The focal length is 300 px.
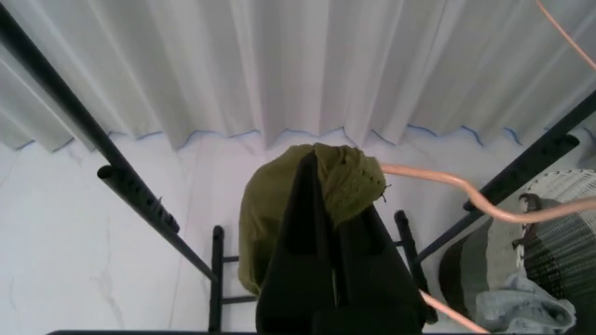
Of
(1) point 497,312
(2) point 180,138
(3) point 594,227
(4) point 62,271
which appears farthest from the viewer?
(2) point 180,138

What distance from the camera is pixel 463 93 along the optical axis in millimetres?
1199

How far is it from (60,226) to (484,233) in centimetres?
148.6

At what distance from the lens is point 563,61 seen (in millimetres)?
1049

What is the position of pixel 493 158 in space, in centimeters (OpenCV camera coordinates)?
(89.9, -4.2, 137.5)

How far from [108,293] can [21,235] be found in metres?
0.440

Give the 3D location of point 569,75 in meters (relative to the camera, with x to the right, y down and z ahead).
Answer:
(1.008, -0.341, 1.107)

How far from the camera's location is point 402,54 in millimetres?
1034

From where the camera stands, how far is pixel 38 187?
1.232m

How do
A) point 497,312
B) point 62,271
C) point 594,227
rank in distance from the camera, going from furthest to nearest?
point 62,271 → point 594,227 → point 497,312

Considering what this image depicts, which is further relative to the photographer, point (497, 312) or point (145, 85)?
point (145, 85)

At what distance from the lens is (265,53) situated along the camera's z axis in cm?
100.4

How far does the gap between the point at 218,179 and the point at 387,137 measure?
78.0cm

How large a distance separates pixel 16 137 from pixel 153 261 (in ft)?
2.793

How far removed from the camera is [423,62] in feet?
3.441

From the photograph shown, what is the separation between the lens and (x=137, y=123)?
1.307 m

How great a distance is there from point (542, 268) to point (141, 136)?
165.7cm

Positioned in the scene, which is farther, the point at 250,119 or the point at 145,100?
the point at 250,119

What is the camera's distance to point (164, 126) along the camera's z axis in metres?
1.216

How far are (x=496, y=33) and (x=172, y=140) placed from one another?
1.276 metres

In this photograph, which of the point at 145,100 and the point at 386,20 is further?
the point at 145,100

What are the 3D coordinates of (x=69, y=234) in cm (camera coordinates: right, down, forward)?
(-87.5, 25.8, 113.4)

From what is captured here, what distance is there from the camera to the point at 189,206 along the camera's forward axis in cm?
120.9
